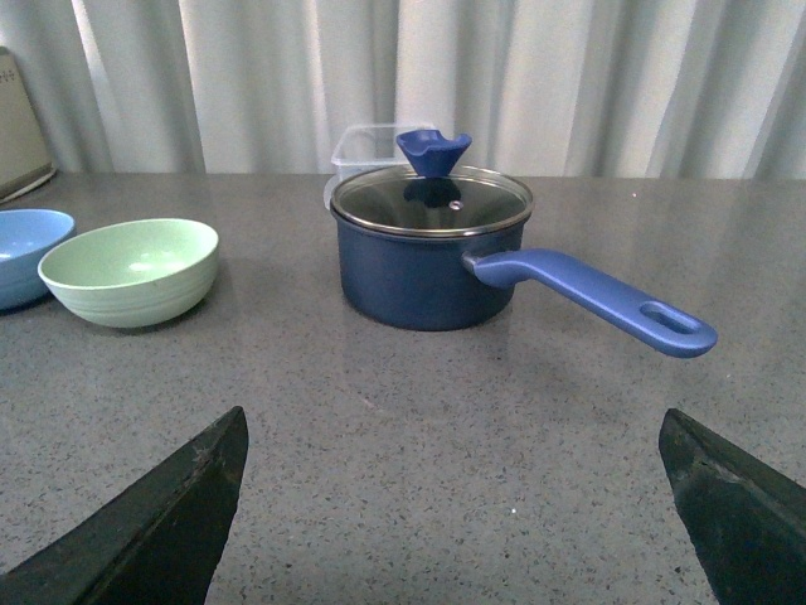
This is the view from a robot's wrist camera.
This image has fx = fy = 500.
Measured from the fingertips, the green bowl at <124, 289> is 33.8 cm away.
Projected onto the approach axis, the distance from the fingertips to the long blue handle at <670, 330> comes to 12.5 cm.
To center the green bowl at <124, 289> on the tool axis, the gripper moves 21.2 cm left and 9.9 cm down.
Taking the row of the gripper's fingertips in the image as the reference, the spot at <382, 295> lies above it.
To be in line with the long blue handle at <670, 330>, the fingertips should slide 11.9 cm right.
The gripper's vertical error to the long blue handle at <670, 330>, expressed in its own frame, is 5.8 cm down.
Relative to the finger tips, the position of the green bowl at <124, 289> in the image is higher.
